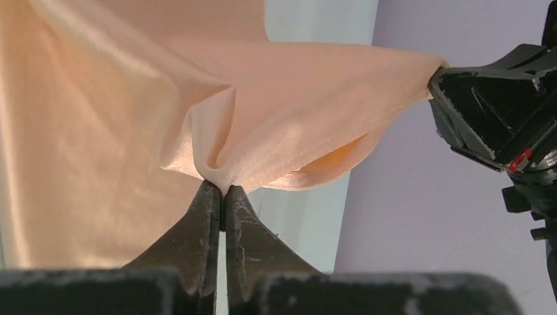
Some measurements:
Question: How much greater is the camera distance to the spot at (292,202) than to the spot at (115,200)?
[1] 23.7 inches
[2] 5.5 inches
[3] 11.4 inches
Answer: 3

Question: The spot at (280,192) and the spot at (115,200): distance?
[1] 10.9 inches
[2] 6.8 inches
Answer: 1

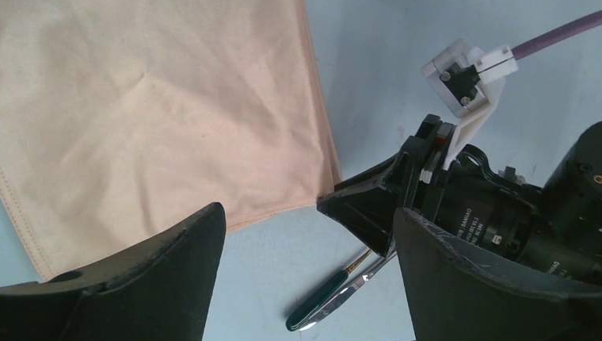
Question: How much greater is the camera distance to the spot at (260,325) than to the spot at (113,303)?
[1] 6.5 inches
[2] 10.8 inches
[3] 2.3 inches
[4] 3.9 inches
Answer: 2

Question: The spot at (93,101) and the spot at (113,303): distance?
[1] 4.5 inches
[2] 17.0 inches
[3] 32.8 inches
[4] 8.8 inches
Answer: 4

